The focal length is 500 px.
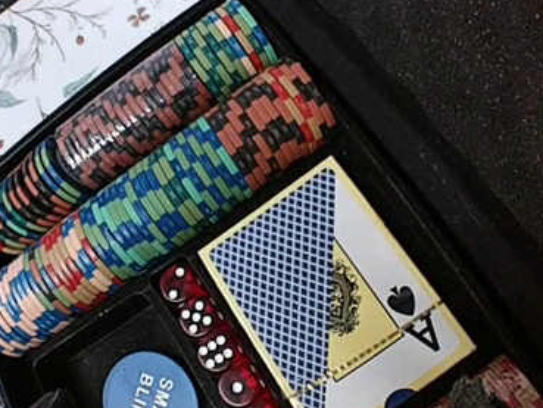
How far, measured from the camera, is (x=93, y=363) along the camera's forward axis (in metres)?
0.218

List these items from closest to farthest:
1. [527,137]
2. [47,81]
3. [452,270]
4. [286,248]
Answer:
[527,137] → [452,270] → [286,248] → [47,81]

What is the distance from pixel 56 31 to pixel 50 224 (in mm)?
148

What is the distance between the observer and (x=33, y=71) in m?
0.288

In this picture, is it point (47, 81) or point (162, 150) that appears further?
point (47, 81)

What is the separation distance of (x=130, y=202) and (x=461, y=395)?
14.0 cm

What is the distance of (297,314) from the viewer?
0.583 feet

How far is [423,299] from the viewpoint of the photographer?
167 millimetres

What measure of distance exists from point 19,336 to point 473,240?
0.615 feet

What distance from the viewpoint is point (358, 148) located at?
182mm

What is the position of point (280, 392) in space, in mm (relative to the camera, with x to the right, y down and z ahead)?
(3, 68, 173)

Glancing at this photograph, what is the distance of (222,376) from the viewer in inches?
7.35

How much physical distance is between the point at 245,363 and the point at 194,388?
2.8cm

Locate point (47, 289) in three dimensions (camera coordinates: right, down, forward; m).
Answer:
(-0.092, 0.037, 0.192)

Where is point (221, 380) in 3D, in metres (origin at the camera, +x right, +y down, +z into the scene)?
(-0.019, 0.069, 0.187)

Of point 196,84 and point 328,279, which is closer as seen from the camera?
point 328,279

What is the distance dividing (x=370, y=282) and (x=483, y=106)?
0.071 metres

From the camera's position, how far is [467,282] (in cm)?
15.5

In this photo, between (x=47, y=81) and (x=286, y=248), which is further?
(x=47, y=81)

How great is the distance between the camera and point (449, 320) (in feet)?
0.536

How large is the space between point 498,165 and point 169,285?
133mm

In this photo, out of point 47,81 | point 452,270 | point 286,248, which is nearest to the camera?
point 452,270

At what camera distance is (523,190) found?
149mm
